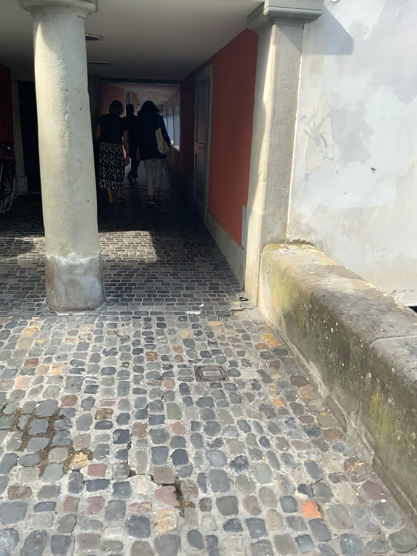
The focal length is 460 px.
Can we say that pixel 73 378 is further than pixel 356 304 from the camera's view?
Yes

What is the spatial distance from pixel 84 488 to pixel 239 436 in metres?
0.77

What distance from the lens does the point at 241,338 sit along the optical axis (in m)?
3.29

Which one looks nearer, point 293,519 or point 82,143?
point 293,519

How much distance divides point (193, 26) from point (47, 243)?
7.49 ft

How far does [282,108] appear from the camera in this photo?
3.35 metres

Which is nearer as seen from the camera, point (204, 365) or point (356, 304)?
point (356, 304)

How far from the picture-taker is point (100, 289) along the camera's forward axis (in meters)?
3.98

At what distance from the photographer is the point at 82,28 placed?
370 cm

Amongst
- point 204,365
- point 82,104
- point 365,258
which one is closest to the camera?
point 204,365

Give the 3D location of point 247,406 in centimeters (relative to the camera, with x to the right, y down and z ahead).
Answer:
(22, 74, 254)

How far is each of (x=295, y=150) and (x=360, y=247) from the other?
0.99 metres

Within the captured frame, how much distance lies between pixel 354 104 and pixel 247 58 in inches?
43.4

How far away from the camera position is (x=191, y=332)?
3346mm

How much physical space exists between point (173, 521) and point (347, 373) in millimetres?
1075

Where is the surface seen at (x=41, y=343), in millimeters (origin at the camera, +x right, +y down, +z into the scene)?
(-1110, 476, 3078)

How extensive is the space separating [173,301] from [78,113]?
1617mm

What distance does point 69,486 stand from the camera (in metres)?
1.92

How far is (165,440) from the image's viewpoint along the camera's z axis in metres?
2.23

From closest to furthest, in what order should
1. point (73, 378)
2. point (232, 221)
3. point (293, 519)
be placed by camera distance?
point (293, 519) → point (73, 378) → point (232, 221)

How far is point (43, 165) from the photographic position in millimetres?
3324

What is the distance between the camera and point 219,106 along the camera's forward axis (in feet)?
16.1

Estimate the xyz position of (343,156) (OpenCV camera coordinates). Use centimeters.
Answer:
(104, -88, 353)
